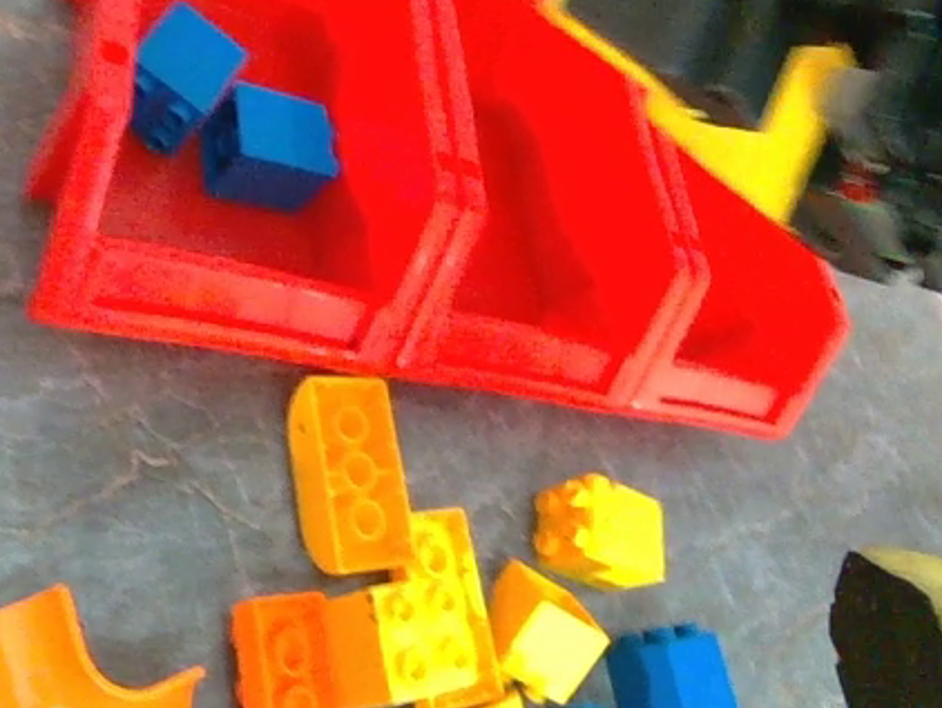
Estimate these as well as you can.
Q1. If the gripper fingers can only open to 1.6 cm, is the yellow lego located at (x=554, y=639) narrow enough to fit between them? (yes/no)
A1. No

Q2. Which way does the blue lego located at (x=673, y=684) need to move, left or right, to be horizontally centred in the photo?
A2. Left

